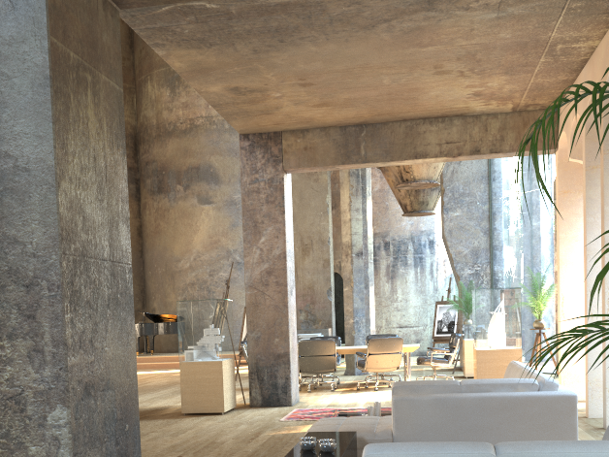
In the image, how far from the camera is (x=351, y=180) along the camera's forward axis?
1823 cm

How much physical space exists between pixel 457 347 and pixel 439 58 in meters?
6.49

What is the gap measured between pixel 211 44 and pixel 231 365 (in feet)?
15.8

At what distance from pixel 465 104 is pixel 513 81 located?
1010mm

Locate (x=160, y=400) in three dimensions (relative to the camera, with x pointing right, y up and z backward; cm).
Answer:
(-235, -277, -1358)

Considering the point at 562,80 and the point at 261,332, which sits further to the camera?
the point at 261,332

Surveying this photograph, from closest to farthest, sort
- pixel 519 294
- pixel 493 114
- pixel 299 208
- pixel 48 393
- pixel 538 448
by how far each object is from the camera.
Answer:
pixel 538 448 → pixel 48 393 → pixel 493 114 → pixel 299 208 → pixel 519 294

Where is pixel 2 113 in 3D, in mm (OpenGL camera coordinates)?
(-1594, 603, -4589)

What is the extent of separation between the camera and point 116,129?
217 inches

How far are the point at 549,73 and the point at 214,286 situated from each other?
17.1 meters

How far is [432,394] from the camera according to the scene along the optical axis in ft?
21.2

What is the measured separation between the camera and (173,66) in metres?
9.04

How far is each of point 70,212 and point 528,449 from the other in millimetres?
2717

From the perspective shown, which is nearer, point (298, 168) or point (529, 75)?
point (529, 75)

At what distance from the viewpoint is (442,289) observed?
25442mm

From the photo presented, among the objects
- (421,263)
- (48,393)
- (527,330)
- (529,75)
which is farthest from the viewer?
(527,330)

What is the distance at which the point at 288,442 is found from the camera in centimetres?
834

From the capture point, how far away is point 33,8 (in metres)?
4.61

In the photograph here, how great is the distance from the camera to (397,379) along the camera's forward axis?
16.2 metres

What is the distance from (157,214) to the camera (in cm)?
2690

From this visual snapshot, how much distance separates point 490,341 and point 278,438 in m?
21.4

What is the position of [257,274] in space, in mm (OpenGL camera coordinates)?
(-665, -644, -12137)
